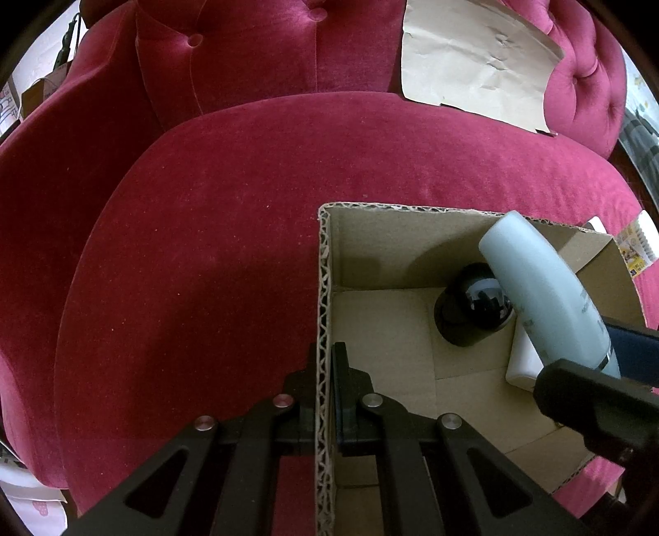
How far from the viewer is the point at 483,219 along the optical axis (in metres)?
0.092

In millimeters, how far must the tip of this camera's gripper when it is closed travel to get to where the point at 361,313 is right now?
30

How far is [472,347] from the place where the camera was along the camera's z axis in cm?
12.8

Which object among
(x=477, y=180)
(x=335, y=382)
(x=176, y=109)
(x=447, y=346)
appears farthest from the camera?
(x=176, y=109)

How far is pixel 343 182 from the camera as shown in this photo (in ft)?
0.624

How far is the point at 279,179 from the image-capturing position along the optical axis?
19.6 cm

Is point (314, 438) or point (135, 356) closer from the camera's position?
point (314, 438)

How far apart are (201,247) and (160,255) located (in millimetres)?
40

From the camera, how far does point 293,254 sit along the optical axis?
0.161m

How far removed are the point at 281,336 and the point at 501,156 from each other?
0.958ft

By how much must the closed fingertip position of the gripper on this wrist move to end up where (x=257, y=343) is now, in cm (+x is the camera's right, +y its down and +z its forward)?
(-3.7, -0.2, 0.5)

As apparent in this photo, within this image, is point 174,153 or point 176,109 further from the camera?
point 176,109

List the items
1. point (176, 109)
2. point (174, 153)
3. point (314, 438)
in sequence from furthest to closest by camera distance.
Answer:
point (176, 109), point (174, 153), point (314, 438)

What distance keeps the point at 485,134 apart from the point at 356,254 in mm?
278

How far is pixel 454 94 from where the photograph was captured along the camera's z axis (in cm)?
25.2

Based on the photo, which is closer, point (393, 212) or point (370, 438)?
point (370, 438)

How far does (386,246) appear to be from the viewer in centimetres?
11.3

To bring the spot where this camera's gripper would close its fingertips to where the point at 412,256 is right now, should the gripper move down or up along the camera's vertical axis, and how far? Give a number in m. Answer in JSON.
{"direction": "up", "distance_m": 0.049}

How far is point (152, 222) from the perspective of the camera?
18.7 cm

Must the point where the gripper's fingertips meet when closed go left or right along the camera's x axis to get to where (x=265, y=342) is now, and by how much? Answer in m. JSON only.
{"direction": "left", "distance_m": 0.033}

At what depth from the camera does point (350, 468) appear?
0.103 metres

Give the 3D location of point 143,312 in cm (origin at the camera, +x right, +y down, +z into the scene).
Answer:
(-12.9, 1.9, 14.8)

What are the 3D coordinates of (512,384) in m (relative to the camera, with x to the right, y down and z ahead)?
(0.111, 0.059, 0.112)

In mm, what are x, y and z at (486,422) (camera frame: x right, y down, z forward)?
(91, 78, 107)

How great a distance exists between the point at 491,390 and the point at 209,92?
0.478m

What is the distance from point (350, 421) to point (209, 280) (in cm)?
12.9

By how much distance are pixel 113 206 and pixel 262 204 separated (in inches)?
7.97
